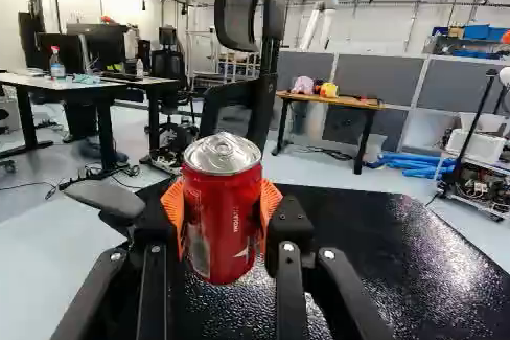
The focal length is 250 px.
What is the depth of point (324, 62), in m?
2.729
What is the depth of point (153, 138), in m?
2.460
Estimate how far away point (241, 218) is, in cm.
16.7
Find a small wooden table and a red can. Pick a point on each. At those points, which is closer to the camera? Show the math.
Small wooden table: at (324, 100), depth: about 246.5 cm
Red can: at (223, 224), depth: about 16.4 cm
Comparison: 16.4 < 246.5
Answer: red can
